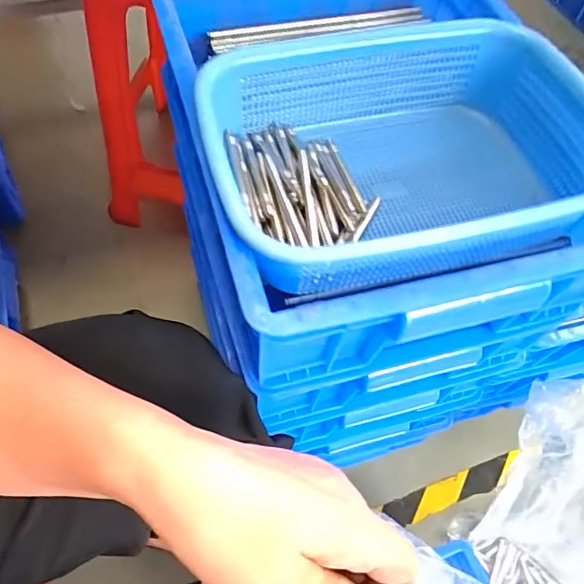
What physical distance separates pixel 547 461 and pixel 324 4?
65.2cm

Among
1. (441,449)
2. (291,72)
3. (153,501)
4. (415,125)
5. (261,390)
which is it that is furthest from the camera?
(441,449)

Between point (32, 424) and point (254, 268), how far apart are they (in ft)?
0.465

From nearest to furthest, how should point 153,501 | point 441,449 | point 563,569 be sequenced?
1. point 153,501
2. point 563,569
3. point 441,449

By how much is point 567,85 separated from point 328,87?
0.188 m

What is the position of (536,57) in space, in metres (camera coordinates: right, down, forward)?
(0.198, -0.189, 0.419)

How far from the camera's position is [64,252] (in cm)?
92.5

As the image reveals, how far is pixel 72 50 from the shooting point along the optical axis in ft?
3.972

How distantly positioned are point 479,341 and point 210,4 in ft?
1.350

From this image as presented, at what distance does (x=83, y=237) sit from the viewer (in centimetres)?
93.4

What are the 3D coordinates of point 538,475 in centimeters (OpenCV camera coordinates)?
(35.0, 26.5, 67.2)

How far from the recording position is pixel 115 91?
0.739 m

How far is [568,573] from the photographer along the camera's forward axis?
24.93 inches

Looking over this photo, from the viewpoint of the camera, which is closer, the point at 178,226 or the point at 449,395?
the point at 449,395

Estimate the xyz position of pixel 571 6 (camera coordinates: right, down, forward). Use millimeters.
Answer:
(839, -852, 1565)

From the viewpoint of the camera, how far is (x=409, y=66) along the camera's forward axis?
0.436 m

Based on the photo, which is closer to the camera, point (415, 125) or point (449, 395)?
point (415, 125)

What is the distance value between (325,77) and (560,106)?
0.191 meters

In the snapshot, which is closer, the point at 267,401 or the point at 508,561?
the point at 267,401

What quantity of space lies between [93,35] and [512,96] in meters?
0.552

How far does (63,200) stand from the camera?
4.342ft

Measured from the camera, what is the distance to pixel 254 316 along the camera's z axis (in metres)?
0.269

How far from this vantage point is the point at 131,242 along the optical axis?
0.931 metres
